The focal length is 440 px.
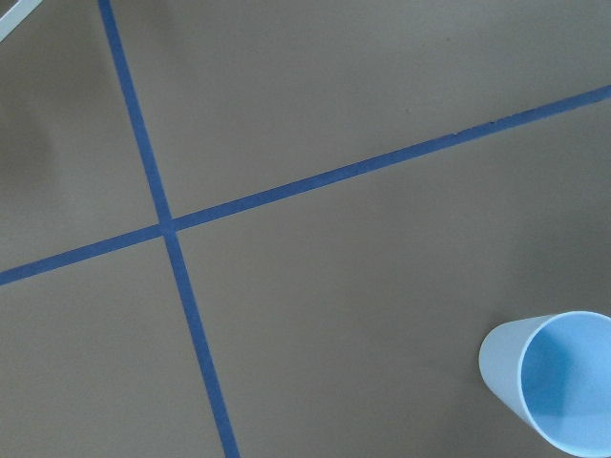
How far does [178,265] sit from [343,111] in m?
0.174

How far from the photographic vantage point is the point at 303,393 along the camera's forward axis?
318 millimetres

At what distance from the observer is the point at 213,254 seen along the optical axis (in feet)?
1.091

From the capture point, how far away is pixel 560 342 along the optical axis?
0.988 ft

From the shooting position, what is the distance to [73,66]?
354mm

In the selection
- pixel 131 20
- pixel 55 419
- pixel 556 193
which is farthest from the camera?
pixel 131 20

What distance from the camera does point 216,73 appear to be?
0.354m

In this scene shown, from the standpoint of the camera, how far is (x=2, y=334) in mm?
324

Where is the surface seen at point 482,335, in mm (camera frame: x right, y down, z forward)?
(128, 76, 323)

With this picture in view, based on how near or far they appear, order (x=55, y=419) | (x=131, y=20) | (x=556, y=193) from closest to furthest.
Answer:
(x=55, y=419), (x=556, y=193), (x=131, y=20)

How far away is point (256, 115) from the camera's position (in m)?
0.348

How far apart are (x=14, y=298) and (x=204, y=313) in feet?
0.465

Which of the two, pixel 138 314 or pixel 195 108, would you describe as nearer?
pixel 138 314

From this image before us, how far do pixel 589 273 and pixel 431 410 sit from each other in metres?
0.156

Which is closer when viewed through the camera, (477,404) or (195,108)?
(477,404)

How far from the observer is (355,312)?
32.6 centimetres

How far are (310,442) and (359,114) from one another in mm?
246

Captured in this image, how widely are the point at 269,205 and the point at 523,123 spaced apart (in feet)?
0.684

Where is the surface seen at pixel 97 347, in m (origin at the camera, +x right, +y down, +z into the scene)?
(-0.151, 0.085, 0.322)

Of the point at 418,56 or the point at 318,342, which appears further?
the point at 418,56

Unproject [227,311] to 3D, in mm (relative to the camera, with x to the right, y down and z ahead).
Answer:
(-58, 59, 326)

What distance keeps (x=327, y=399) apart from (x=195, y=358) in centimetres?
10.0

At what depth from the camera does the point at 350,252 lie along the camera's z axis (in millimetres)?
332
